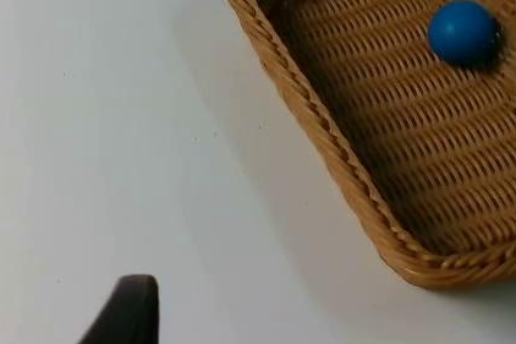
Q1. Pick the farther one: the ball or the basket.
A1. It's the ball.

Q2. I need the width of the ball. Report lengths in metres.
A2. Maybe 0.049 meters.

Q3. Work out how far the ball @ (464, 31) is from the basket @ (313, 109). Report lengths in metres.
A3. Best guess: 0.141 meters.

